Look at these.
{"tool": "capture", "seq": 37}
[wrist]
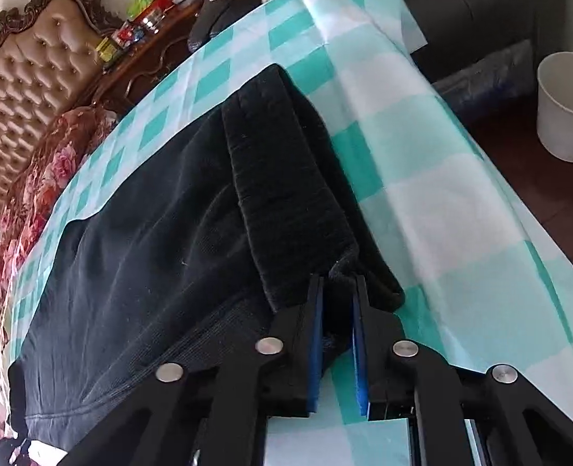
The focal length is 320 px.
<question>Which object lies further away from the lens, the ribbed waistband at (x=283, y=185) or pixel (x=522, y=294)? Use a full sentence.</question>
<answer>Of the ribbed waistband at (x=283, y=185) and pixel (x=522, y=294), the more distant from the viewpoint is the ribbed waistband at (x=283, y=185).</answer>
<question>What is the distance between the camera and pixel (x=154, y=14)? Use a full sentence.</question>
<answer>The camera depth at pixel (x=154, y=14) is 0.918 m.</answer>
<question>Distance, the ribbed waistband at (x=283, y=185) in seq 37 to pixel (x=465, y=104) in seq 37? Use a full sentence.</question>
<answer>The estimated distance from pixel (x=465, y=104) in seq 37 to the ribbed waistband at (x=283, y=185) in seq 37 is 0.713 m.</answer>
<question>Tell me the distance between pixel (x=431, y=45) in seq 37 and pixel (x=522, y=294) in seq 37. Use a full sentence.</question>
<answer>The distance separating pixel (x=431, y=45) in seq 37 and pixel (x=522, y=294) in seq 37 is roughly 0.575 m.</answer>
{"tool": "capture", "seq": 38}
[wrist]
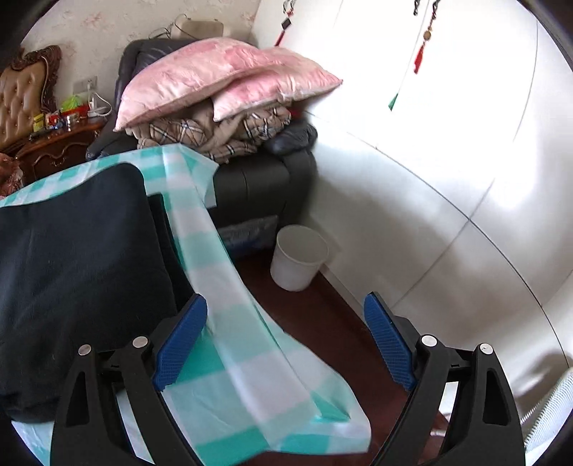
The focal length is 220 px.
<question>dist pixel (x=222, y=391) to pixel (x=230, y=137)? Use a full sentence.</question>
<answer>The vector from pixel (x=222, y=391) to pixel (x=230, y=137) has a length of 0.735 m.</answer>
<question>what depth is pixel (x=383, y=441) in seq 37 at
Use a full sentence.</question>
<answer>The camera's distance to pixel (x=383, y=441) in seq 37 comes out to 0.119 m.</answer>
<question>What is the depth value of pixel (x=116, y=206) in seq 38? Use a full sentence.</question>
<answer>Along the camera's viewing axis, pixel (x=116, y=206) in seq 38 is 0.156 m out.</answer>
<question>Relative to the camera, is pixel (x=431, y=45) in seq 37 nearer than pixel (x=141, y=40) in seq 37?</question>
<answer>Yes.</answer>
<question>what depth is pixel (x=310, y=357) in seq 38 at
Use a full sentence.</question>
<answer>Pixel (x=310, y=357) in seq 38 sits 0.207 m from the camera.</answer>
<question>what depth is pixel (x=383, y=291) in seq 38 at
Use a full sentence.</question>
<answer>From where the picture was taken, pixel (x=383, y=291) in seq 38 is about 0.822 m away.</answer>
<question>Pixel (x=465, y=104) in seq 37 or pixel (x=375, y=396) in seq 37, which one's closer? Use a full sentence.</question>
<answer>Comparing pixel (x=375, y=396) in seq 37 and pixel (x=465, y=104) in seq 37, the smaller distance from the camera belongs to pixel (x=375, y=396) in seq 37.</answer>
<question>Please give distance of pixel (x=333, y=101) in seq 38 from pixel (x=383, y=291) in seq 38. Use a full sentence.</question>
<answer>The Euclidean distance from pixel (x=333, y=101) in seq 38 to pixel (x=383, y=291) in seq 38 measures 0.804 m.</answer>
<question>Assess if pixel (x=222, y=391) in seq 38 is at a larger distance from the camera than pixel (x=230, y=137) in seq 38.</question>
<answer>No.</answer>
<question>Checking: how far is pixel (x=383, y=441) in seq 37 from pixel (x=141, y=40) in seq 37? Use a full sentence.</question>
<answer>Going straight from pixel (x=383, y=441) in seq 37 to pixel (x=141, y=40) in seq 37 covers 1.319 m.</answer>
